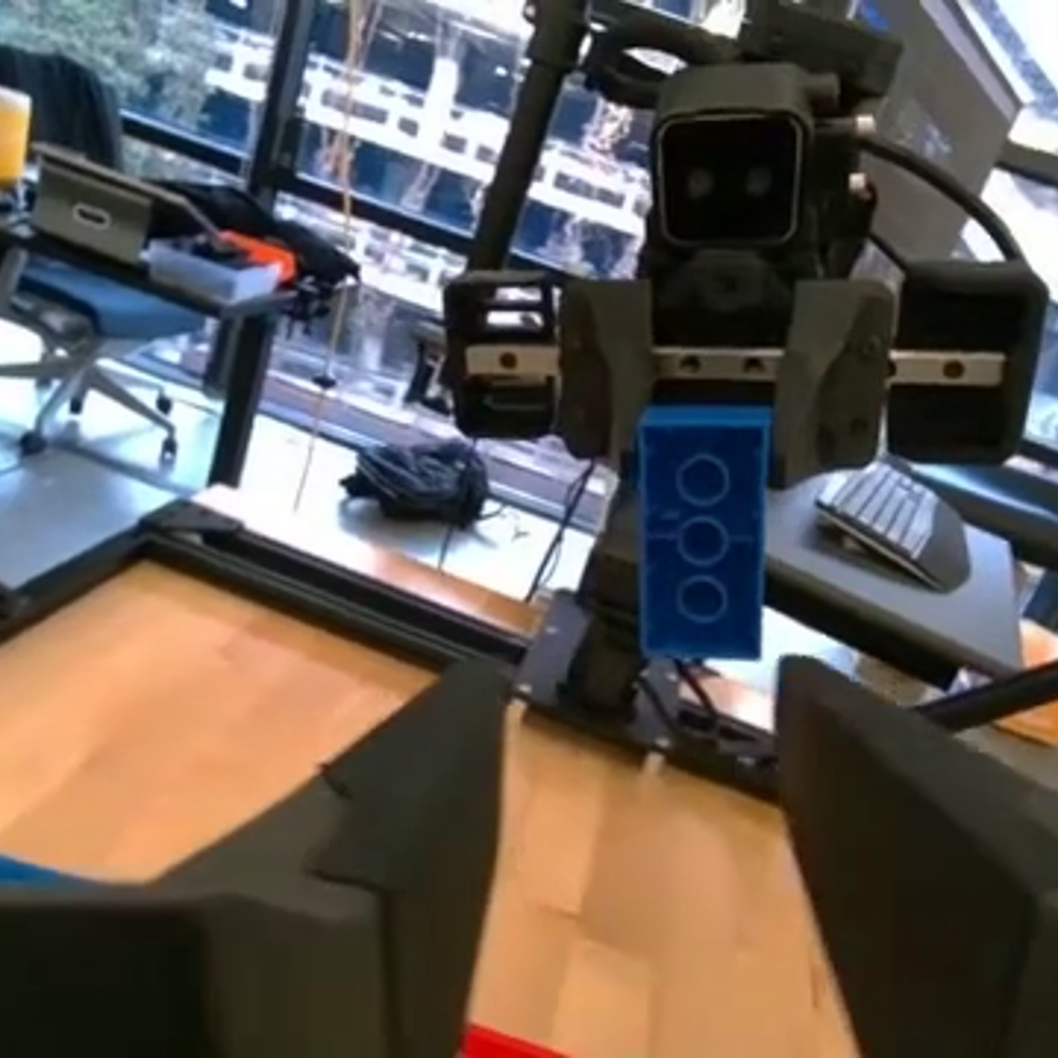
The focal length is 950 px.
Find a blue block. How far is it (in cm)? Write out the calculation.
Pixel: (703, 445)
Endpoints: (702, 407), (702, 656)
Apparent size = 656 - 407 = 249 px
True size: about 6.7 cm
Depth = focal length * true size / apparent size = 950 * 6.7 / 249 = 25.6 cm
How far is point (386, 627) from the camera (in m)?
0.729
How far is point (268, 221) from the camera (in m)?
2.202
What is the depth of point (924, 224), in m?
1.158
